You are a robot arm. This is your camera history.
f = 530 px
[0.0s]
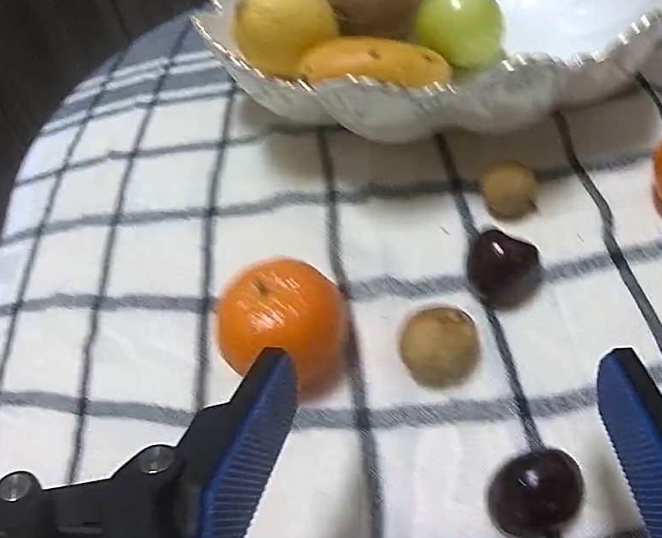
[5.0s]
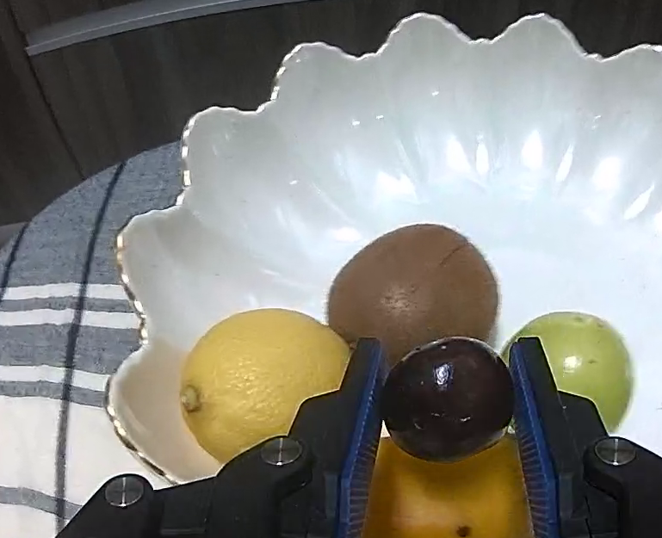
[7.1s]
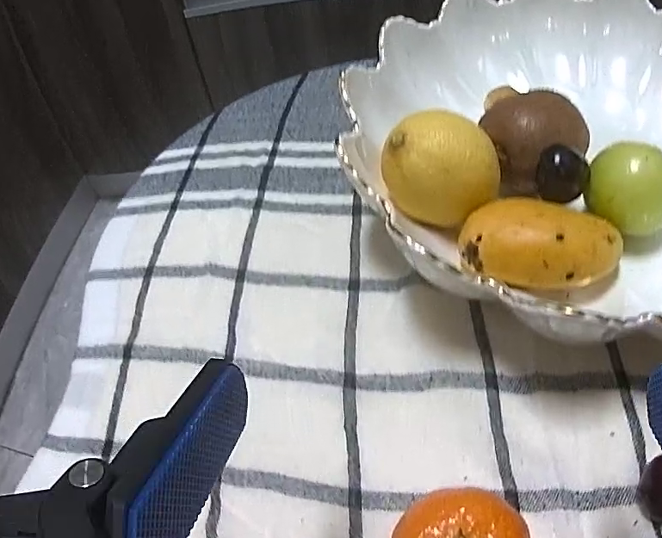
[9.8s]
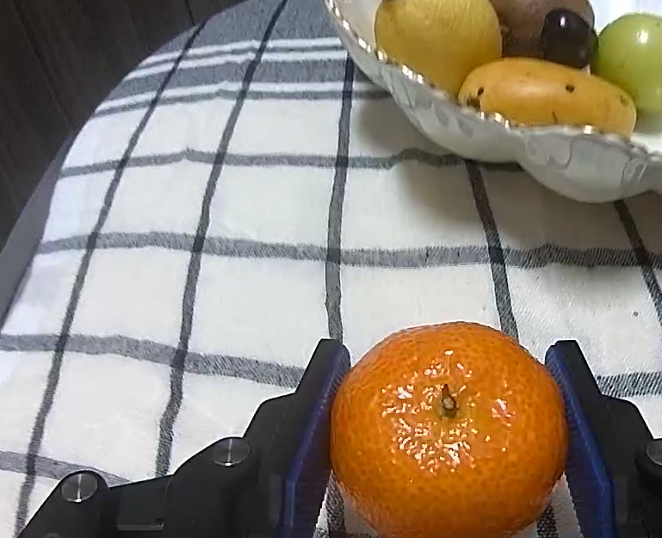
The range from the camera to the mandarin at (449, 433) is 85 millimetres.
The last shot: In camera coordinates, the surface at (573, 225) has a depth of 195 millimetres.
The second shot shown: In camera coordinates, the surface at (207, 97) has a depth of 714 millimetres.
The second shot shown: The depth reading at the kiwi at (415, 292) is 170 millimetres.
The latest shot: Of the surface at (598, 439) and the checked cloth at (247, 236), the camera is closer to the surface at (598, 439).
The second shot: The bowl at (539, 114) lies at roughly 245 millimetres from the camera.
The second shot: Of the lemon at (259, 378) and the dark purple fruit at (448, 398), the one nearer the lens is the dark purple fruit.
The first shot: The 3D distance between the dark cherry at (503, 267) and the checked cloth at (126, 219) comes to 199 millimetres.
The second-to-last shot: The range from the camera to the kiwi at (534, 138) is 240 millimetres.
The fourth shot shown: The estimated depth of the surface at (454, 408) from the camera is 86 millimetres.
